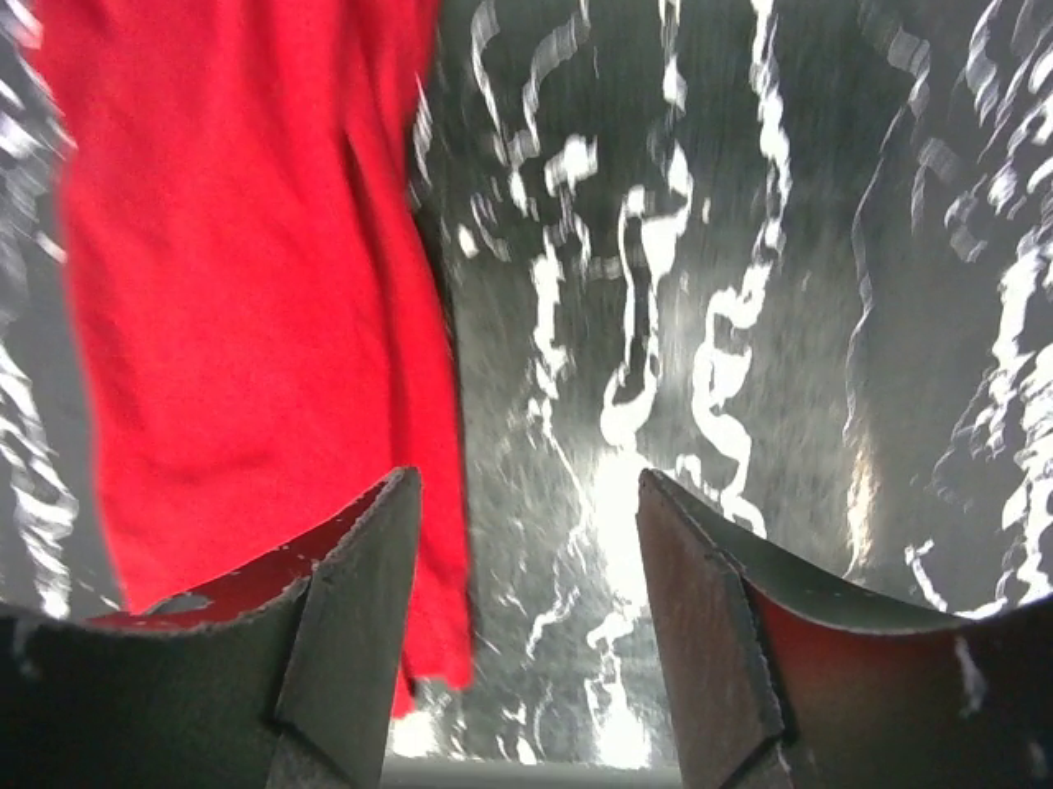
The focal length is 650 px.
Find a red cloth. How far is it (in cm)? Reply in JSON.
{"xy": [260, 332], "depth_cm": 26.7}
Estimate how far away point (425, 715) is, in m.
0.322
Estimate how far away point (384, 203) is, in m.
0.253
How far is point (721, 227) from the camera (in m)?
0.260
